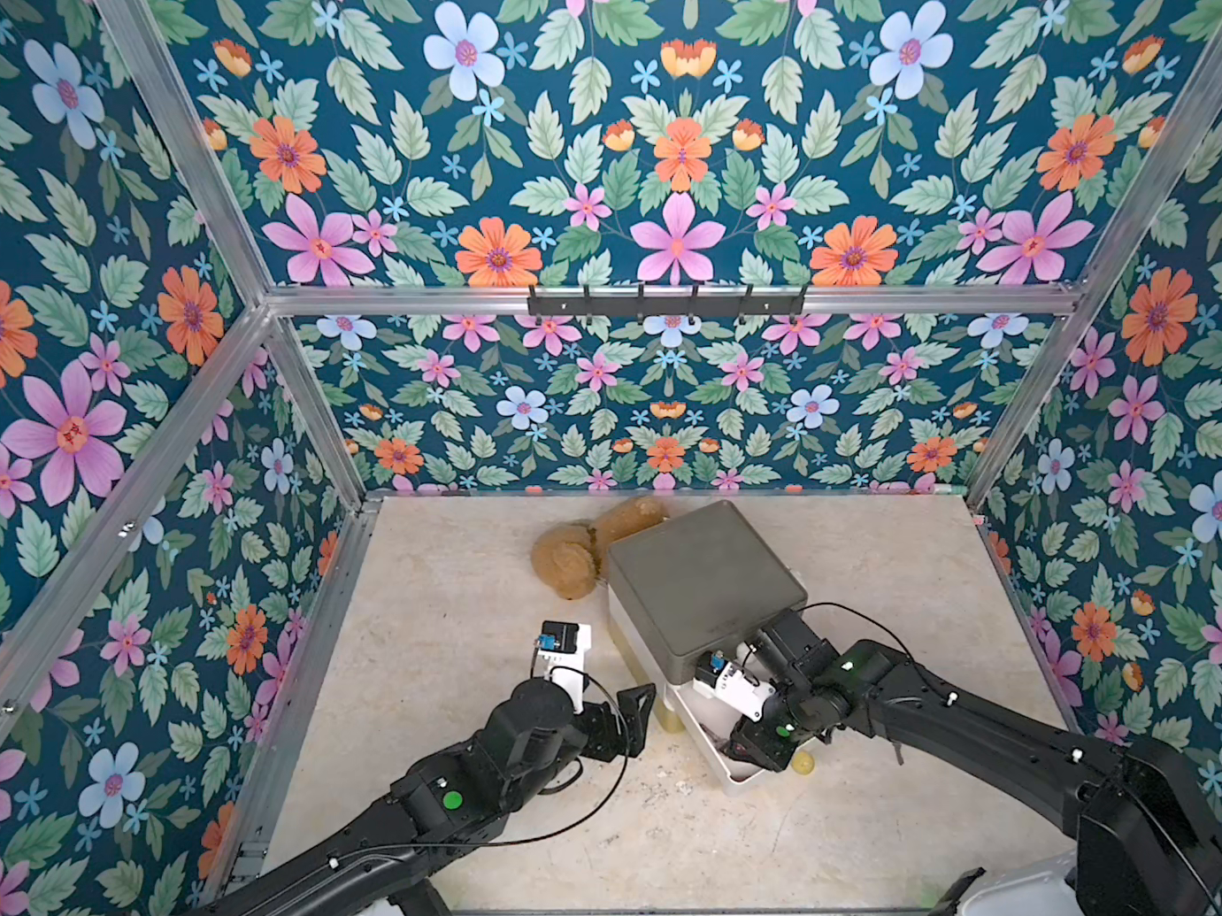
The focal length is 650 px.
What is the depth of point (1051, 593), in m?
1.058
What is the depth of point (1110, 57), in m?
0.737
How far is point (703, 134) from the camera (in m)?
0.793
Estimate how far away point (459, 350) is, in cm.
103.2
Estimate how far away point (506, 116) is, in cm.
77.8
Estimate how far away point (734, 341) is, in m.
1.030
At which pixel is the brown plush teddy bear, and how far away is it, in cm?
(572, 558), 99.3 cm
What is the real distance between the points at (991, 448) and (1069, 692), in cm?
43.7
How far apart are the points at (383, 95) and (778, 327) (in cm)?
60.7
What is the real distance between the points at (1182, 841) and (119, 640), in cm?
99.1
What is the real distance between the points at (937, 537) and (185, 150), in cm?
125.5
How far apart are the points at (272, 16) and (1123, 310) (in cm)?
111.9
